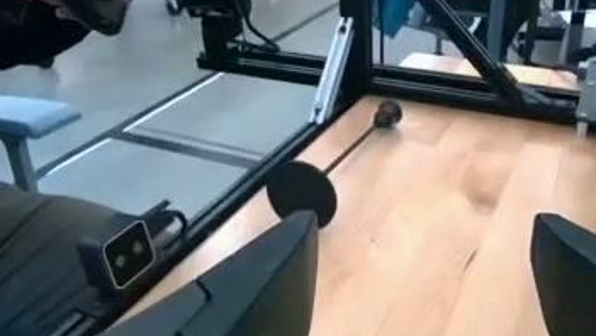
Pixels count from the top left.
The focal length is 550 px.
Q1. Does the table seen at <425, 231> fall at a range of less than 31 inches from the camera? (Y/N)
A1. Y

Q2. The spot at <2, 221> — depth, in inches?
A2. Approximately 36.6 inches.

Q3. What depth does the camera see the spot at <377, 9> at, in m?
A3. The depth is 0.724 meters.

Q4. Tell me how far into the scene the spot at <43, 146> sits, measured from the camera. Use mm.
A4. About 2527 millimeters from the camera.

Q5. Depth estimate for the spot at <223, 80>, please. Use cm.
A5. Somewhere near 303.2 centimeters.

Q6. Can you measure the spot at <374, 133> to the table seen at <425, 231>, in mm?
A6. Looks like 201 millimeters.

